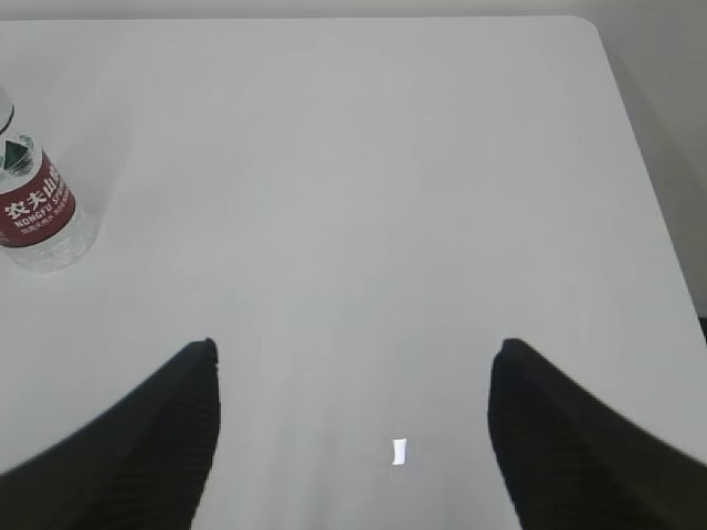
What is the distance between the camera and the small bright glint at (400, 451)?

Somewhere near 33.0 cm.

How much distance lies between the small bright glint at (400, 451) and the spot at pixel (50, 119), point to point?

approx 45.6 cm

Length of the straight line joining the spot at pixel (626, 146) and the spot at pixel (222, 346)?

Somewhere around 37.8 cm.

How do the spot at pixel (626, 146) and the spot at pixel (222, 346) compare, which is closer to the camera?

Closer: the spot at pixel (222, 346)

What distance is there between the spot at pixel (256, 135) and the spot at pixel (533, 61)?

Estimated: 29.0 cm.

